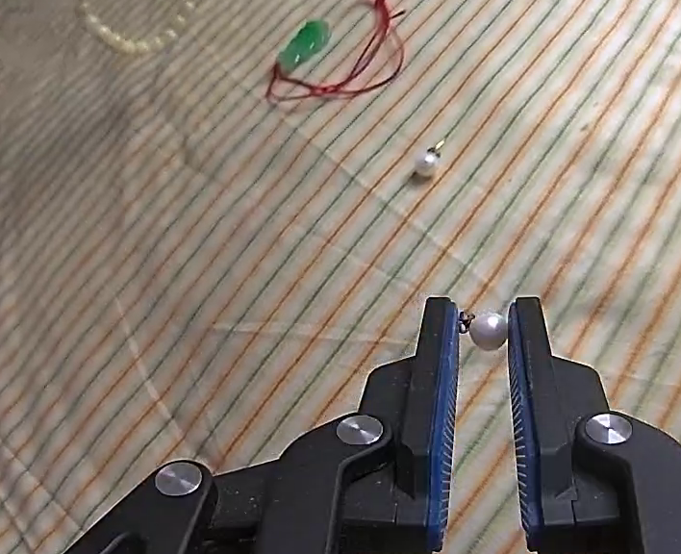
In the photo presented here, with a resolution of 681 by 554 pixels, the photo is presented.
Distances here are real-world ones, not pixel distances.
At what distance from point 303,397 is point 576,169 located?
0.414ft

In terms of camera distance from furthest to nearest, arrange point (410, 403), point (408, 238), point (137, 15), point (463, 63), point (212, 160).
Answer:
point (137, 15), point (212, 160), point (463, 63), point (408, 238), point (410, 403)

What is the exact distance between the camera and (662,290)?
175mm

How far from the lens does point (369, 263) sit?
21.1 cm

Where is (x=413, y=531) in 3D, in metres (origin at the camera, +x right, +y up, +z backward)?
(0.008, -0.033, -0.071)

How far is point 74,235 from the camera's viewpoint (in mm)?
261

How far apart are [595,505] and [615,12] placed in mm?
225

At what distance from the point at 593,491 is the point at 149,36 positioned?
0.307 metres

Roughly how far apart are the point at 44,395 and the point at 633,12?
0.310 m

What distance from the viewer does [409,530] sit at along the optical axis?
7.1 centimetres

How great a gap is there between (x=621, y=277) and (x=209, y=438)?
0.155 metres

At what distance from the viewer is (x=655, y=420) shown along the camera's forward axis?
0.162 metres

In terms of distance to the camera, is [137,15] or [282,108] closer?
[282,108]

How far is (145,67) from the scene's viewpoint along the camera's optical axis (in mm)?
286

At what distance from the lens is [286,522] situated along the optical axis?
0.214 feet

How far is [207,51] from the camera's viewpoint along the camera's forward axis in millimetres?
277

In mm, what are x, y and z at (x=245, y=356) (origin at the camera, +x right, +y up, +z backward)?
(-35, -29, -214)

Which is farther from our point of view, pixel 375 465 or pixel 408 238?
pixel 408 238

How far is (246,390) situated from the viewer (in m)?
0.209

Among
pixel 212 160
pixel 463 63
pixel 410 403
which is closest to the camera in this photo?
pixel 410 403

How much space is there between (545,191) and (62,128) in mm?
248

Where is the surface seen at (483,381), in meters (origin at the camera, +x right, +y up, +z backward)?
(0.044, -0.034, -0.185)

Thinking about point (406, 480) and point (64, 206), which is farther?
point (64, 206)
